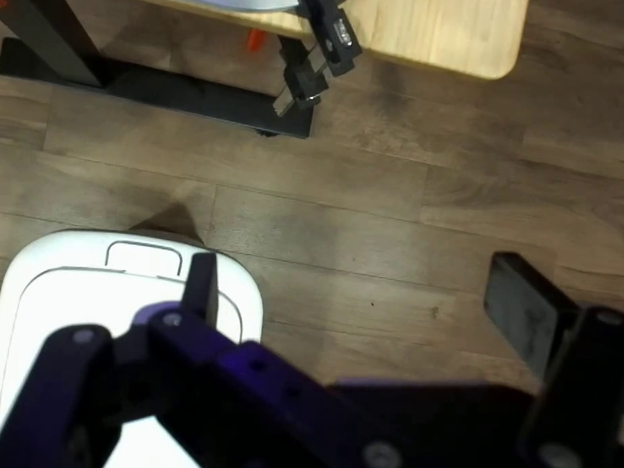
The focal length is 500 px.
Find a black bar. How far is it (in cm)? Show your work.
Position in the image: (145, 84)
Edge pixels: (152, 105), (159, 70)
Apparent size = √((159 - 152)² + (105 - 70)²) = 36 px
Actual size ≈ 7.6 cm
Distance from the camera = focal length × actual size / apparent size = 500 × 7.6 / 36 = 105.6 cm
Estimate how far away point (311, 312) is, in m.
1.24
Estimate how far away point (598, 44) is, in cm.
130.4
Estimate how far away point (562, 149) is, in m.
1.30
